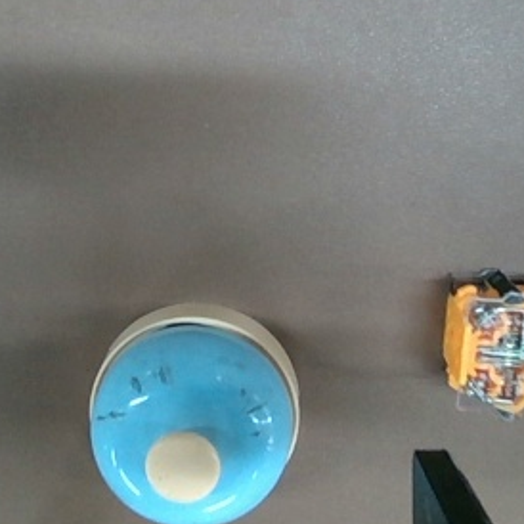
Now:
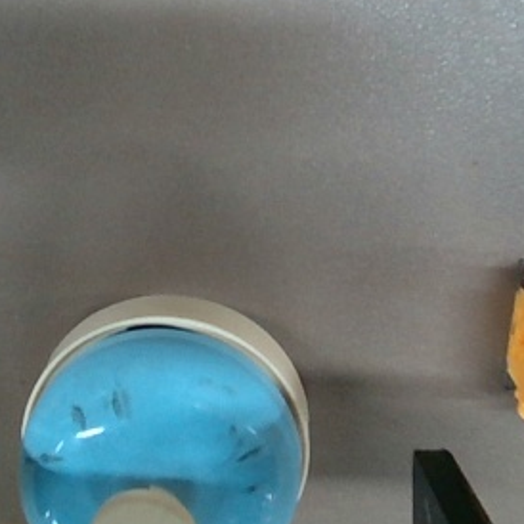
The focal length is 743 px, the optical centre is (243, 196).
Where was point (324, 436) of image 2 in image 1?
[310, 406]
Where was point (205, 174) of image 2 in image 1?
[221, 215]
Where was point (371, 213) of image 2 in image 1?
[340, 240]
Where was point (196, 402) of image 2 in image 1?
[217, 373]
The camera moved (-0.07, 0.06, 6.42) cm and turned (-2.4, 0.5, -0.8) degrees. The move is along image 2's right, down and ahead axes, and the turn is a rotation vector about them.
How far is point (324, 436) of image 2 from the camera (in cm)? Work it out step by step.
In image 1: (310, 406)
Lens distortion: small
With the camera's turn undone = (310, 406) rotated by (2.4, -0.5, 0.8) degrees = (300, 373)
Disparity in y = 373 - 436 = -63 px
Pixels from centre = 373 - 196 = 177 px
Depth = (focal length * move down - pixels from centre * move ahead) / disparity = (743 * 0.06 - 177 * 6.42) / (-63) = (44.58 - 1136.34) / (-63) = -1091.76 / (-63) = 17.3 cm
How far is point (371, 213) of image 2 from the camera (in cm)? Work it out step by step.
In image 1: (340, 240)
Lens distortion: small
With the camera's turn undone = (340, 240) rotated by (2.4, -0.5, 0.8) degrees = (333, 210)
Disparity in x = 333 - 371 = -38 px
Pixels from centre = 333 - 243 = 90 px
Depth = (focal length * move right - pixels from centre * move ahead) / disparity = (743 * (-0.07) - 90 * 6.42) / (-38) = (-52.01 - 577.8) / (-38) = -629.81 / (-38) = 16.6 cm
